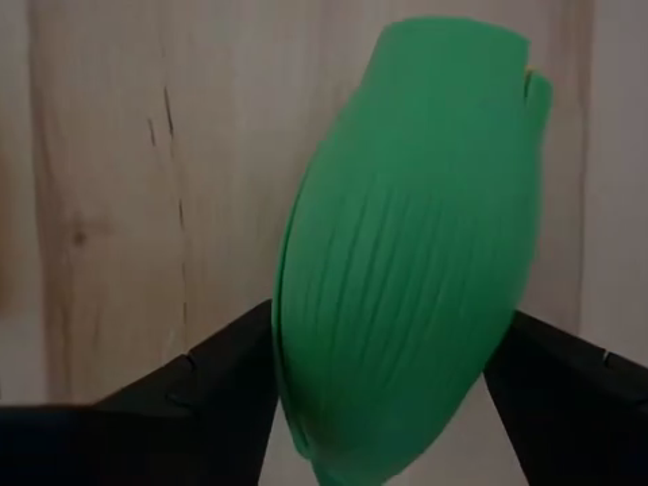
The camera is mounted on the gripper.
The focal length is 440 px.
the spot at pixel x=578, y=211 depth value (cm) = 11.8
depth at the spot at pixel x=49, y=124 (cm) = 10.7
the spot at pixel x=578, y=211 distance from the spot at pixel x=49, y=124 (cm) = 13.8
